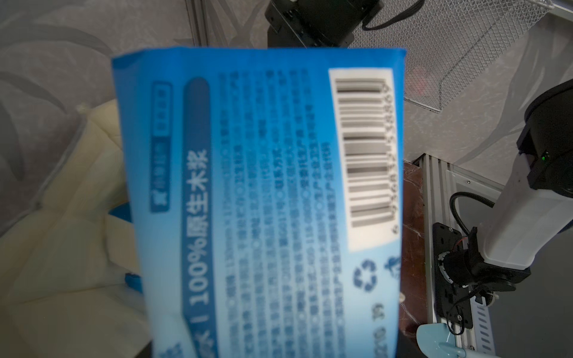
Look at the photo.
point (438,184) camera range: 57.4 cm.
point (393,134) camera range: 5.8 cm.
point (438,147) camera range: 59.3 cm.
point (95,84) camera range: 36.6 cm.
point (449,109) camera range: 50.0 cm.
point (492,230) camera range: 30.5 cm.
